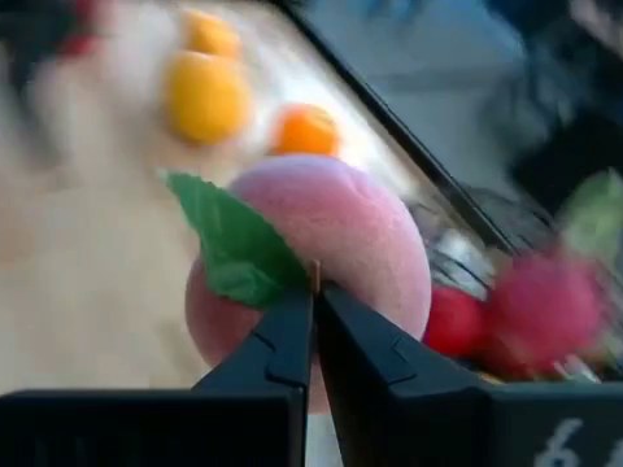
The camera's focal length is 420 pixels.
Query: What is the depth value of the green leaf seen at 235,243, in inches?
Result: 4.1 inches
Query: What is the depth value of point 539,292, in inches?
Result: 13.1 inches
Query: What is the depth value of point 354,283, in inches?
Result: 4.2 inches
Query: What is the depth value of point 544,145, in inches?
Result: 107.3 inches
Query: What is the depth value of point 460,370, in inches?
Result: 2.6 inches
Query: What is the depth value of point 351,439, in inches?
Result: 3.0 inches
